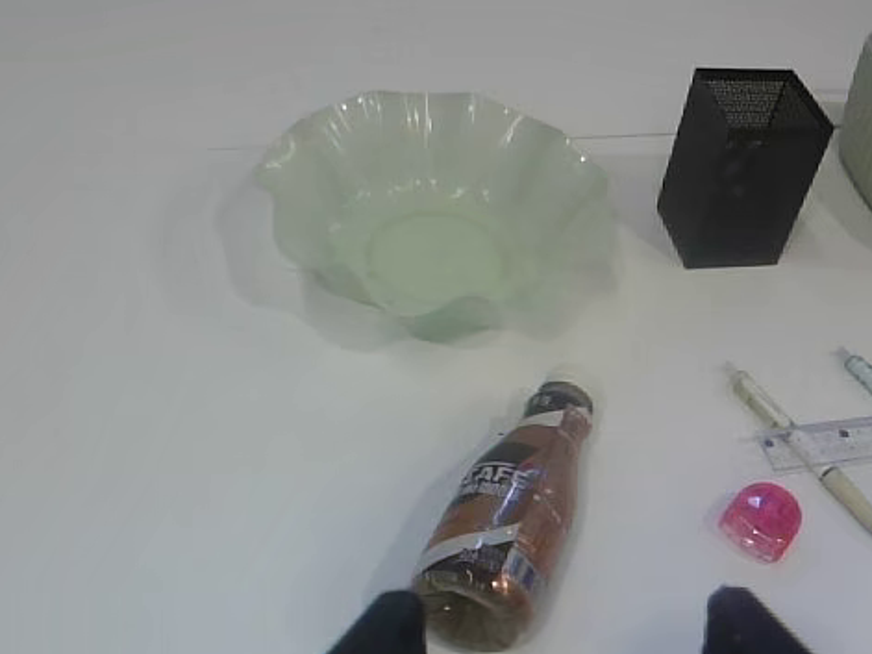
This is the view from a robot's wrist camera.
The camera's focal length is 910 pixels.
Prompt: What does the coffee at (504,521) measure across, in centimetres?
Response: 5.7 centimetres

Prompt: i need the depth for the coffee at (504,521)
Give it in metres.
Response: 0.404 metres

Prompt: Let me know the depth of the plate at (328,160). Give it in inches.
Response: 23.0 inches

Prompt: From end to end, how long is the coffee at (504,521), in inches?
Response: 5.9 inches

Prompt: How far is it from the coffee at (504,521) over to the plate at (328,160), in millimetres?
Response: 303 millimetres

